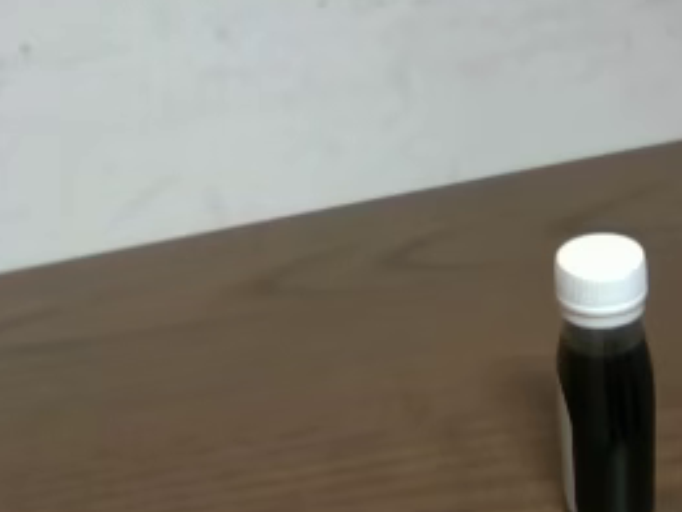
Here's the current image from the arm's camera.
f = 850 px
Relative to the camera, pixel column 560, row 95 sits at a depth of 60 centimeters.
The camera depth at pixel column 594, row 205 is 55 centimeters.
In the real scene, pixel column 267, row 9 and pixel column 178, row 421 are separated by 28 centimeters, point to point.
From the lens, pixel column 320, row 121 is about 60 centimeters away.
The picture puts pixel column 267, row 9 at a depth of 57 centimeters.
